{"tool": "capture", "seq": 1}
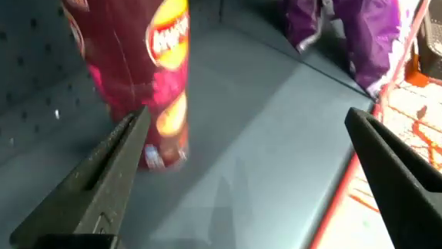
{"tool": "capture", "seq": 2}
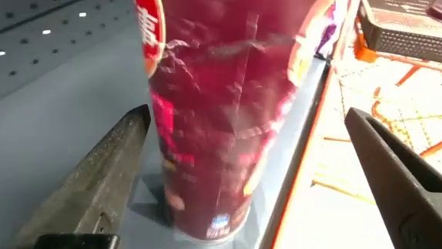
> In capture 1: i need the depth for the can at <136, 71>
Depth: 6.1 in.
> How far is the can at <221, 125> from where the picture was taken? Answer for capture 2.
Around 3.4 in.
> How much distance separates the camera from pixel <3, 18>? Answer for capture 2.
About 9.2 in.
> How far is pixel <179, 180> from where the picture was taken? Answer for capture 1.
10.0 in, roughly.
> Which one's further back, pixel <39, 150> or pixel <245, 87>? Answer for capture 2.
I'd go with pixel <39, 150>.
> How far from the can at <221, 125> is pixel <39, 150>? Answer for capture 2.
Just about 7.9 in.
